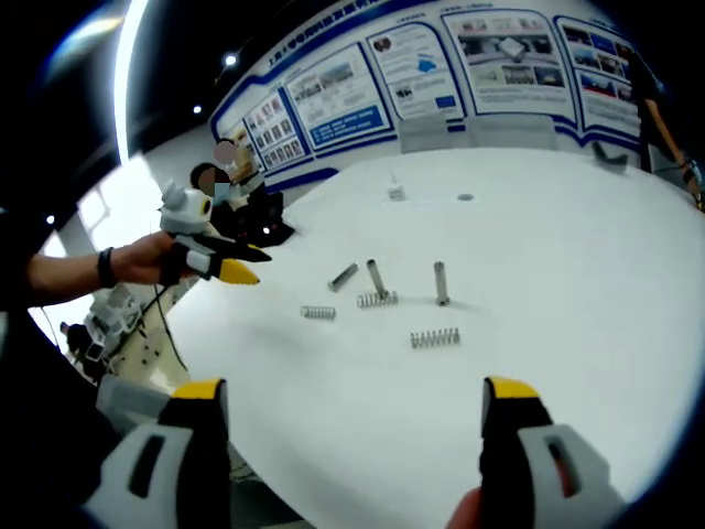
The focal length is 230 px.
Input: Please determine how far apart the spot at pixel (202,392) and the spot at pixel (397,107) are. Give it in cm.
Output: 240.1
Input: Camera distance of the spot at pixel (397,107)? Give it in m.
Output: 1.772
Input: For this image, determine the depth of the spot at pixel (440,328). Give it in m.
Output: 0.238
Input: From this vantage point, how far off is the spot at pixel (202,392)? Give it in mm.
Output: 80
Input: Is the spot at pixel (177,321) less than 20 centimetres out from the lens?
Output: no
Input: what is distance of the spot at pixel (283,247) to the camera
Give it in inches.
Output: 22.3
